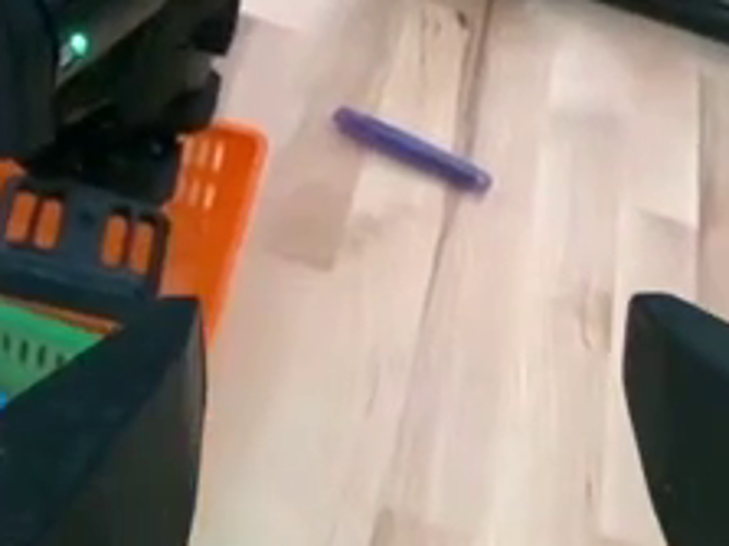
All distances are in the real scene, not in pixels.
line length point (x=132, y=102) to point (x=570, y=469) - 25.7 centimetres.
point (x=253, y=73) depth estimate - 56.1 centimetres.
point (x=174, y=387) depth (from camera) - 8.9 centimetres.
